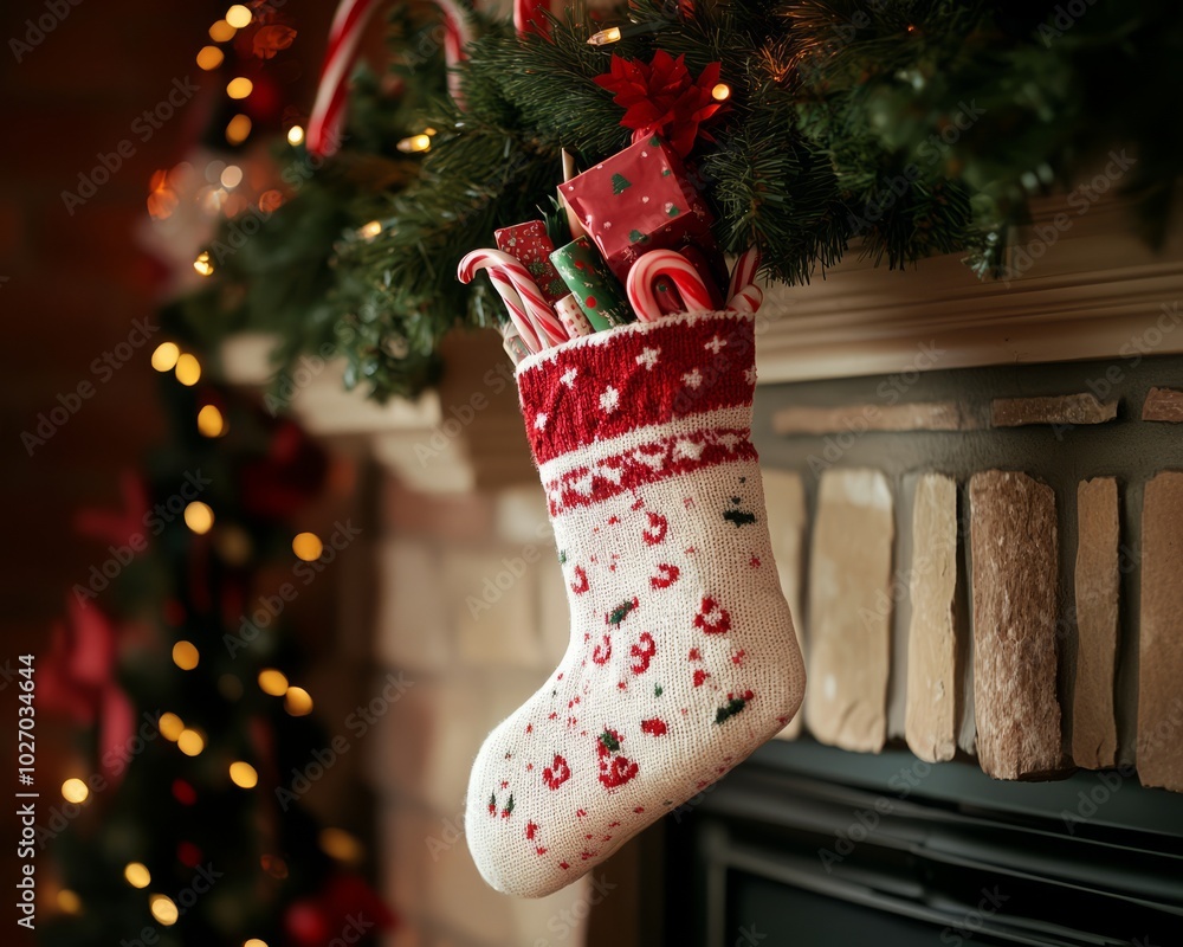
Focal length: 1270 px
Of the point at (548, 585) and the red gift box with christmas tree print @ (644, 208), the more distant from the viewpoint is the point at (548, 585).
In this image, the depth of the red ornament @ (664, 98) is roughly 0.87 meters.
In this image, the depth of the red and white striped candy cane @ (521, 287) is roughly 0.89 meters.
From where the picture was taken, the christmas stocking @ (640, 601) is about 0.88 meters away.
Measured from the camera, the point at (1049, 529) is 0.98 meters away.
